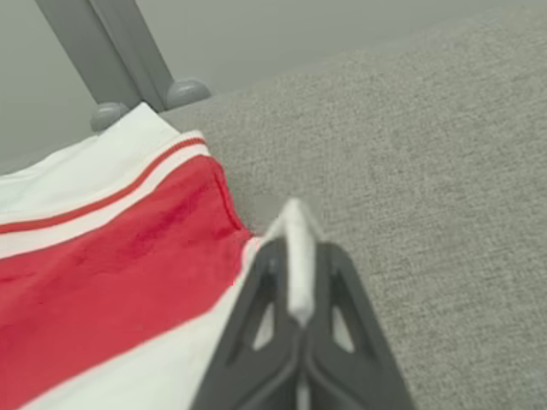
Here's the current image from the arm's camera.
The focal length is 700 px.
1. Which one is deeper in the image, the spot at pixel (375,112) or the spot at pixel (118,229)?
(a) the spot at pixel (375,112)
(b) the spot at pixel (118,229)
a
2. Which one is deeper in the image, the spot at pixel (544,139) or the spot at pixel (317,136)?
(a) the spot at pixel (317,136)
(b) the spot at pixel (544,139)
a
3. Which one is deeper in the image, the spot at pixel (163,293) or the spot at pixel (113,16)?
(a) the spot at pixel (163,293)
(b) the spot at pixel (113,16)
b
